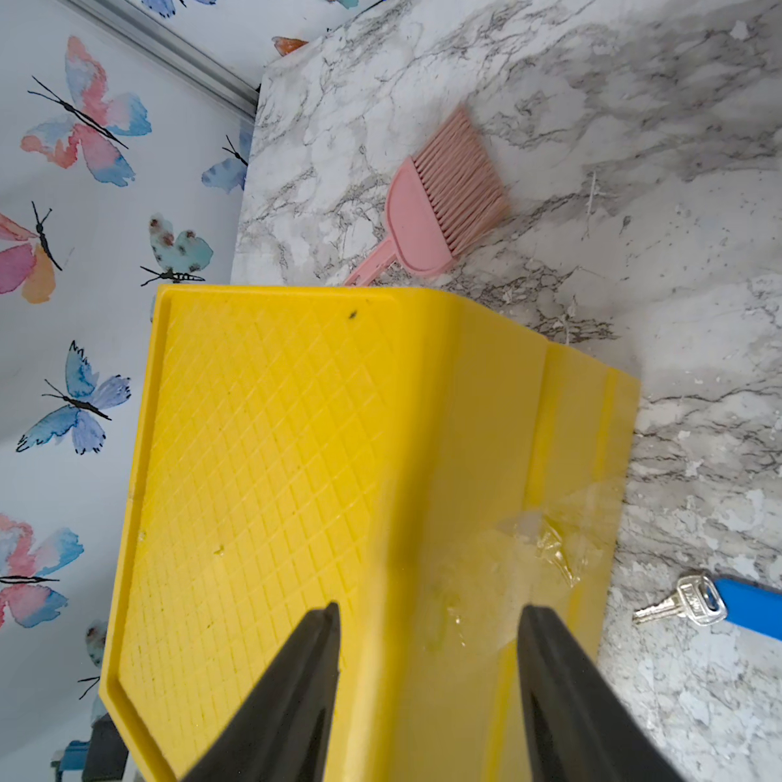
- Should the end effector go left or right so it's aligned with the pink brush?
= right
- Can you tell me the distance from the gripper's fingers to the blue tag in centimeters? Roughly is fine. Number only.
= 24
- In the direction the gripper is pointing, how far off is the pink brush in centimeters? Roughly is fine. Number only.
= 36
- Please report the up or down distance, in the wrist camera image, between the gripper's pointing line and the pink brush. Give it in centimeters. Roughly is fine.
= up 6
